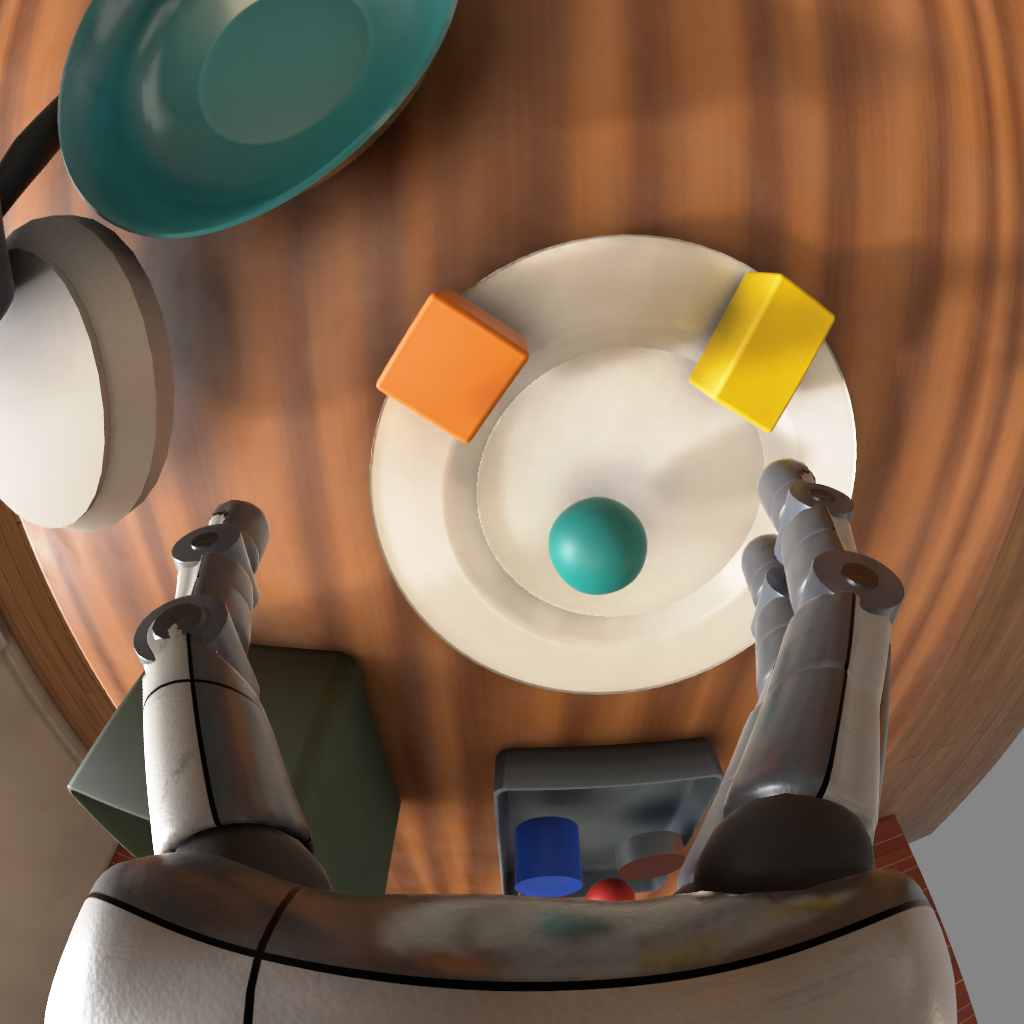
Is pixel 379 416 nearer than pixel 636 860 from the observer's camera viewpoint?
Yes

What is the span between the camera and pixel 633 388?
19.5 centimetres

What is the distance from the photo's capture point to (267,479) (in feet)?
0.722

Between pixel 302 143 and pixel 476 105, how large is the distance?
0.068 metres

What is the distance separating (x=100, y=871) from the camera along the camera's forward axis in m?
1.510

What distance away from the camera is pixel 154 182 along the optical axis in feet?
0.435

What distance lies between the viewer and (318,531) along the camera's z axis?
0.232 meters

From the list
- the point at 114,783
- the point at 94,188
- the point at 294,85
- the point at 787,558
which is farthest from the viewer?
the point at 114,783

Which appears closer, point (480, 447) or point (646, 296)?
point (646, 296)

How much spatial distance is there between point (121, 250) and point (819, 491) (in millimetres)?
234

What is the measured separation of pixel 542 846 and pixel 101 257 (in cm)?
37.6

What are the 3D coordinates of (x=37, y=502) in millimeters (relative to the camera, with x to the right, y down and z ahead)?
(-205, -4, 148)

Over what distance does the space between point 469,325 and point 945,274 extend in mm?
238

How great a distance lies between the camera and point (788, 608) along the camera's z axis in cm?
9.8

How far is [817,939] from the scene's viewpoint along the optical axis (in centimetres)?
2.1

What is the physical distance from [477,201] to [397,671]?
0.795 feet

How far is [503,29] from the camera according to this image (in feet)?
0.429

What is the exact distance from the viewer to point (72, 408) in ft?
0.428

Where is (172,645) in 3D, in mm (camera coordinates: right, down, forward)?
(-57, 22, 69)

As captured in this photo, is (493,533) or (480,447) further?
(493,533)

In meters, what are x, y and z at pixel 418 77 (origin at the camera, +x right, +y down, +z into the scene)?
(-0.026, -0.122, 0.102)

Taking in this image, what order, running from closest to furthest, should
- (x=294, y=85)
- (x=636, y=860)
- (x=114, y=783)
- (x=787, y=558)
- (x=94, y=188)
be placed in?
(x=787, y=558) < (x=94, y=188) < (x=294, y=85) < (x=114, y=783) < (x=636, y=860)

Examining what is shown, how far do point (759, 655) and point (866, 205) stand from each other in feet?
0.676
